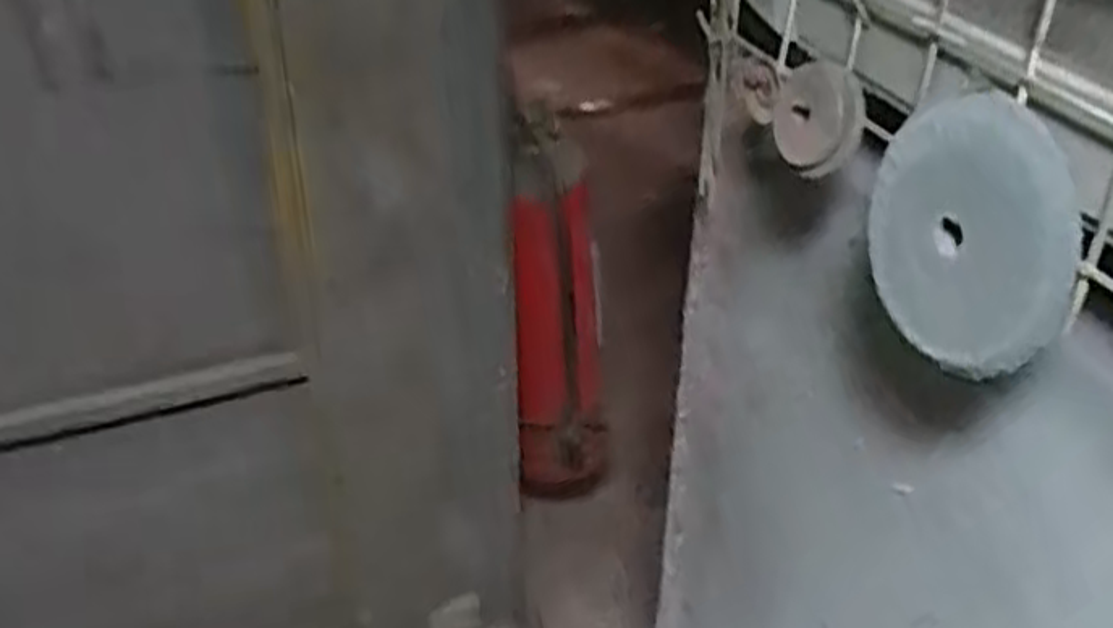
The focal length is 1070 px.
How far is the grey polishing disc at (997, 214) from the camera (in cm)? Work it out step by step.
Endpoints: (975, 91), (975, 380)
True size ≈ 12.1 cm
Size in pixels = 380 - 91 = 289 px
Distance from the camera = focal length * true size / size in pixels = 1070 * 12.1 / 289 = 44.8 cm
